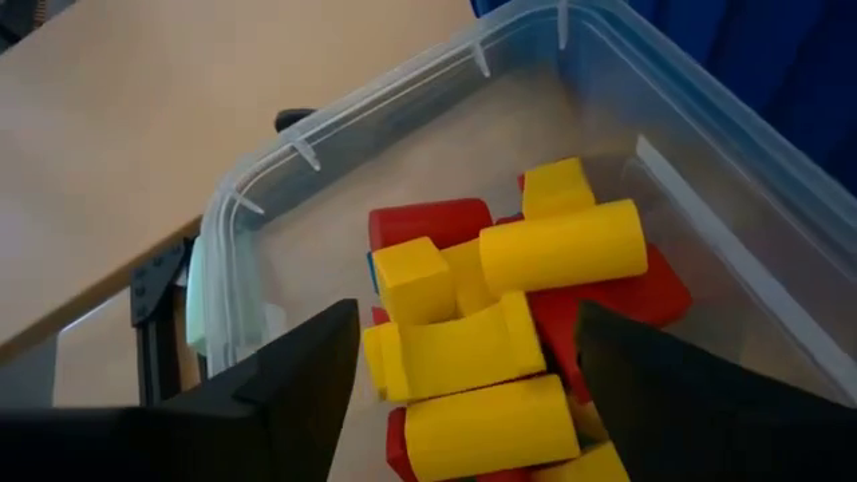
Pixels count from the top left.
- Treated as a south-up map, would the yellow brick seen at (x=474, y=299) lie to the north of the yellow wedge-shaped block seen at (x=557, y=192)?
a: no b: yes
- b
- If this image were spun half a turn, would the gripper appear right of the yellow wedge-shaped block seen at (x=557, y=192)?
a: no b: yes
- b
